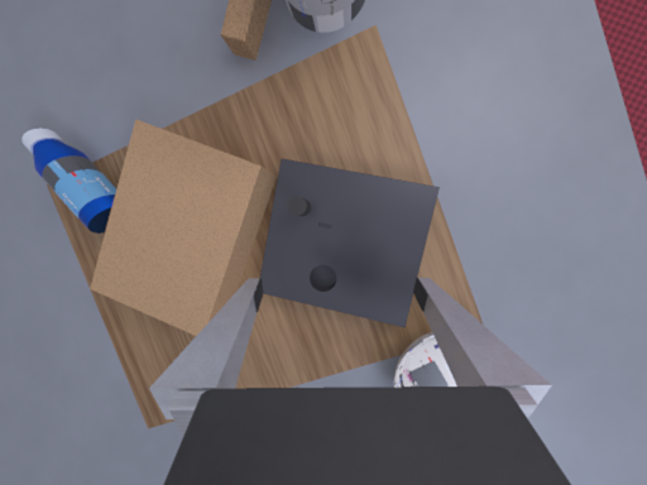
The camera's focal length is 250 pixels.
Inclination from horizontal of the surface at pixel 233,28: 0 degrees
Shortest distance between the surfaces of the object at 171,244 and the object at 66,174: 0.4 inches
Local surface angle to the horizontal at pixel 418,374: 1 degree
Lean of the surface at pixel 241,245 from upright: 0 degrees
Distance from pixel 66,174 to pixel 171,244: 5.3 inches
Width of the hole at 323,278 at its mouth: 1.1 inches
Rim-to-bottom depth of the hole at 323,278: 0.8 inches
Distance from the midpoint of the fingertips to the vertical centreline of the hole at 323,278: 1.2 inches
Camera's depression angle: 82 degrees
